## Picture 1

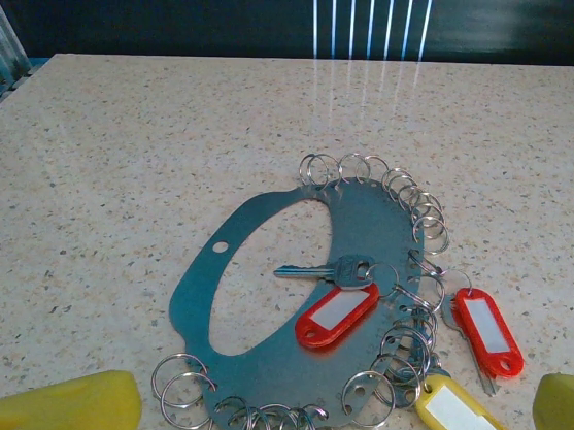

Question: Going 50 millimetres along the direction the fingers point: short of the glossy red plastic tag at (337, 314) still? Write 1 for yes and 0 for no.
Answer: 1

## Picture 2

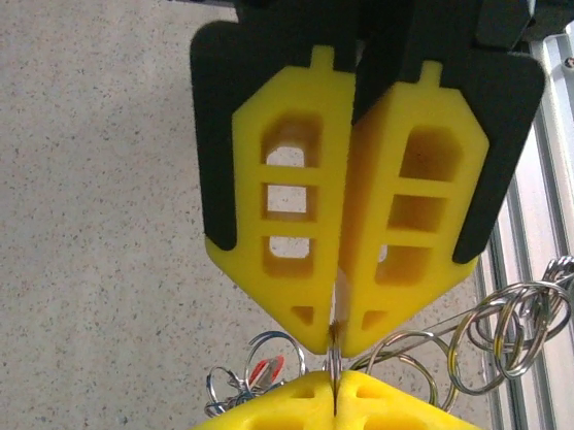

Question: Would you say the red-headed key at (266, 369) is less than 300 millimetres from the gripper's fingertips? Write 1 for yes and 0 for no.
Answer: 1

